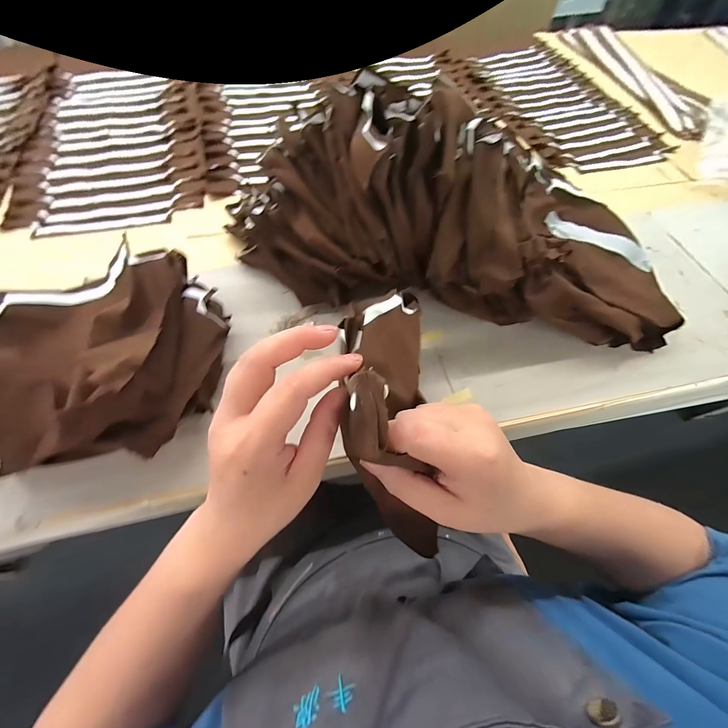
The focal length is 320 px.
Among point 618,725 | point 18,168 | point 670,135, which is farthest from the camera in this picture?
point 670,135

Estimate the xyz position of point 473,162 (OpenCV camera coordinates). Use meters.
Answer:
(0.137, -0.252, 0.397)

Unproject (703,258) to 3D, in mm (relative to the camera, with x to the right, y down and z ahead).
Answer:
(655, -203, 614)

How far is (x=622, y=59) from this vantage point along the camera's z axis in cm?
91.9

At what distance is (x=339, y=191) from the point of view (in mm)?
441

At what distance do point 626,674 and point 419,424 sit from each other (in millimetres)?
174

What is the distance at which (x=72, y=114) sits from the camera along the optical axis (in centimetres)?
74.7

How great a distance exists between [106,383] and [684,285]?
0.814m

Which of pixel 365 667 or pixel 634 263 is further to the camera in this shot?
pixel 634 263

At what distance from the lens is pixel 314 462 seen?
0.191 m

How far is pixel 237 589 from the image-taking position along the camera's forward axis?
44.0 cm

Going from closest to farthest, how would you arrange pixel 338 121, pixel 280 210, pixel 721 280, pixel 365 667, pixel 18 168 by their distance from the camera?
pixel 365 667 → pixel 338 121 → pixel 280 210 → pixel 721 280 → pixel 18 168

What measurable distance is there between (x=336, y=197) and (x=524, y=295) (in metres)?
0.289

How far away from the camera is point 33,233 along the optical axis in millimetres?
569

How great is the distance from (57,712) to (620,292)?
0.715 m

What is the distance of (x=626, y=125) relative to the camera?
2.593ft

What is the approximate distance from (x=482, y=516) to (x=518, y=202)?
427 millimetres

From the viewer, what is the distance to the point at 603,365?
0.503 m

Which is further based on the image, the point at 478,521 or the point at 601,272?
the point at 601,272

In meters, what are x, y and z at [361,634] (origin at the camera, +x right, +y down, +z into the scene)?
(-0.002, 0.184, 0.217)

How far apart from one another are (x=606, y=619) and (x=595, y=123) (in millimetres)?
1065

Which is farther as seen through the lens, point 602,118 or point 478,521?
point 602,118

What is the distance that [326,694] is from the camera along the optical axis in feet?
0.605
